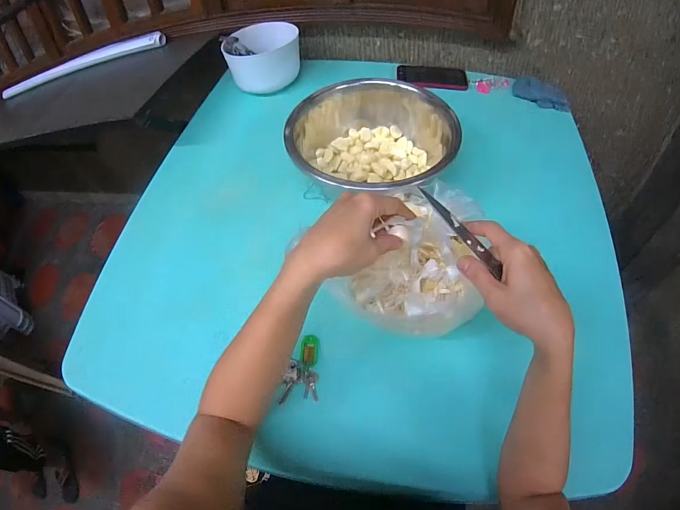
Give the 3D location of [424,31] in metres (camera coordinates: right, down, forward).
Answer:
(0.203, -0.538, 0.732)

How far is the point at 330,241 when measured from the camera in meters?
0.306

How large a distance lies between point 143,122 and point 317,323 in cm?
51.5

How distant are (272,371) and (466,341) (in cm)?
24.6

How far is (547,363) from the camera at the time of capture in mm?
253

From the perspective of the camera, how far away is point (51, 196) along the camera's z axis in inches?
67.28

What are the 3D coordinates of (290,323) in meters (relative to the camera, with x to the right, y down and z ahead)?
(-0.044, 0.060, 0.315)

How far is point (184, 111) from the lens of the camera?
724 millimetres

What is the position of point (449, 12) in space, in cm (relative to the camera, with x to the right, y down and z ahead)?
(25.0, -55.4, 66.1)

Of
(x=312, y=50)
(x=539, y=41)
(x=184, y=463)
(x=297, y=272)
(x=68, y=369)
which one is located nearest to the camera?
(x=184, y=463)

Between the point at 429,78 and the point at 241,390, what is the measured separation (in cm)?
74.5

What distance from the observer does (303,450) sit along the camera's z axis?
396 mm

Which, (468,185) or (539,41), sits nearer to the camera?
(468,185)

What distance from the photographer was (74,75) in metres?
0.802

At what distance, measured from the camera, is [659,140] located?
73.3 centimetres

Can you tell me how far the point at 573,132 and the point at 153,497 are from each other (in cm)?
90.8

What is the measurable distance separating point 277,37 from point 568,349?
2.625ft

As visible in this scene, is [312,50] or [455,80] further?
[312,50]

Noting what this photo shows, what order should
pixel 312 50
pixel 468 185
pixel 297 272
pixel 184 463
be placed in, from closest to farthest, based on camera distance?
pixel 184 463 → pixel 297 272 → pixel 468 185 → pixel 312 50

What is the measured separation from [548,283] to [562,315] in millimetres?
30

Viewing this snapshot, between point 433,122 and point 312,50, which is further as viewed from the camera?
point 312,50

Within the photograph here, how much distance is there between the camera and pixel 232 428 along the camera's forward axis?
0.309 metres

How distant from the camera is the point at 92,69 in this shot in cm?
79.5
